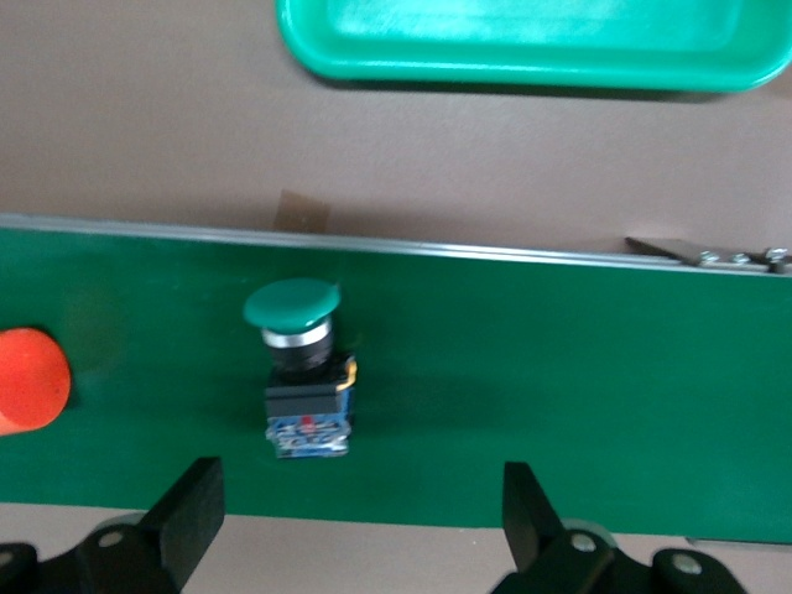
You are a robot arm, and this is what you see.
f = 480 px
Query: Measured against the green tray @ (634, 43), does the green-capped button sit left or right in the frame? Format: JSON
Result: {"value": "left"}
Query: Should the gripper move up or down in the image if it needs to get away from the green-capped button? Format: JSON
Result: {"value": "down"}
Query: Which vertical direction in the frame gets the green tray @ (634, 43) over to the green-capped button? Format: JSON
Result: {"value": "down"}
